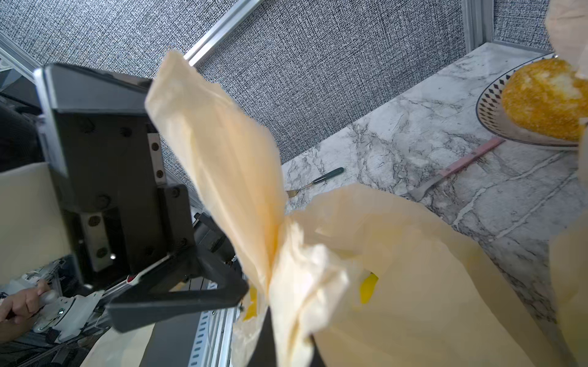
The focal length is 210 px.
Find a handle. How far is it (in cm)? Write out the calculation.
Location: (337, 171)
Edge pixels: (312, 183), (343, 168)
Apparent span = sqrt((343 - 312)^2 + (183 - 168)^2) = 34 px
Physical span: about 9.0 cm
Depth = focal length * physical span / apparent span = 210 * 9.0 / 34 = 55.6 cm
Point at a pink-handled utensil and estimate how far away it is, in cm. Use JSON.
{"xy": [417, 193], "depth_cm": 37.2}
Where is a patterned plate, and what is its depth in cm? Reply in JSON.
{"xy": [491, 113], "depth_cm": 36.0}
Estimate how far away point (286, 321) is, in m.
0.070
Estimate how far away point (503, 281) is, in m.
0.237
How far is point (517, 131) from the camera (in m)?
0.324
